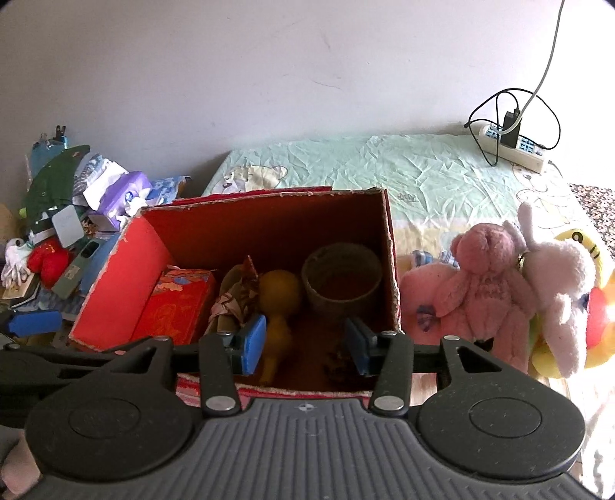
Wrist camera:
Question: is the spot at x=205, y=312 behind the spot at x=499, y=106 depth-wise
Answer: No.

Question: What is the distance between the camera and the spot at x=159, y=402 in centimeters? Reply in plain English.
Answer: About 5.1 centimetres.

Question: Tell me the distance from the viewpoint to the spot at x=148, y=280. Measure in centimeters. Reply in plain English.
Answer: It's roughly 33.8 centimetres from the lens.

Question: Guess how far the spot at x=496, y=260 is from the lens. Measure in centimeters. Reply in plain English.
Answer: It's 21.1 centimetres away.

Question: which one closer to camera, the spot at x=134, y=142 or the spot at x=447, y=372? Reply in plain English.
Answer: The spot at x=447, y=372 is nearer.

